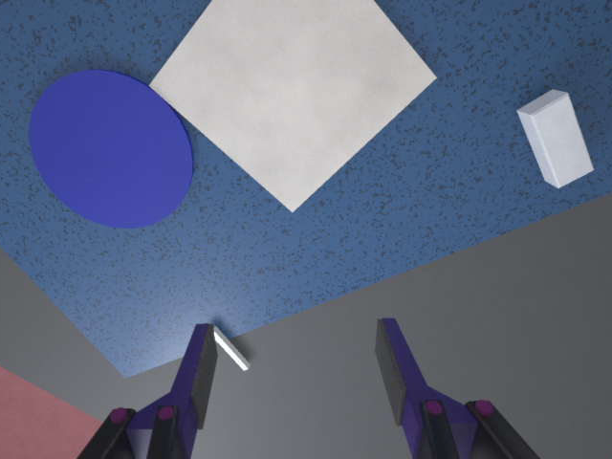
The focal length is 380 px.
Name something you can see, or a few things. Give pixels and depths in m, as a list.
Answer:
- tile (292, 85): 0.200 m
- block (556, 138): 0.209 m
- coaster (111, 148): 0.208 m

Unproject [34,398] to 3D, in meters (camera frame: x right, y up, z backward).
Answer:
(-1.162, -0.722, -1.558)

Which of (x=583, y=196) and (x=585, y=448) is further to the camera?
(x=585, y=448)

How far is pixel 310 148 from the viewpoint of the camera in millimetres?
216

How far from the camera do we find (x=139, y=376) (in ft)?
0.973

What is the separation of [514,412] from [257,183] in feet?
0.942

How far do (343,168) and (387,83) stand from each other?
0.165 feet

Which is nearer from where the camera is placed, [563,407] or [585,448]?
[563,407]

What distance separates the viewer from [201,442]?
33.7 centimetres

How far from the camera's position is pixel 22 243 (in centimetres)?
23.7

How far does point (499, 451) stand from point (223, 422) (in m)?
0.269

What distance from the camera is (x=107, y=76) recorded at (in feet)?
0.628

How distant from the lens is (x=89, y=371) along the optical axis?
0.292 meters

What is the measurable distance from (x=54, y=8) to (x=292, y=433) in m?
0.344

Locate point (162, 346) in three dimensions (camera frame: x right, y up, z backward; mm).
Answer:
(-109, -88, -282)

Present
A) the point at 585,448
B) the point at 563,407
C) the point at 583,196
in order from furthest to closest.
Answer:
the point at 585,448 > the point at 563,407 > the point at 583,196

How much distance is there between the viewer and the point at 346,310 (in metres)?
0.275

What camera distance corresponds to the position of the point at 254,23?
0.186m
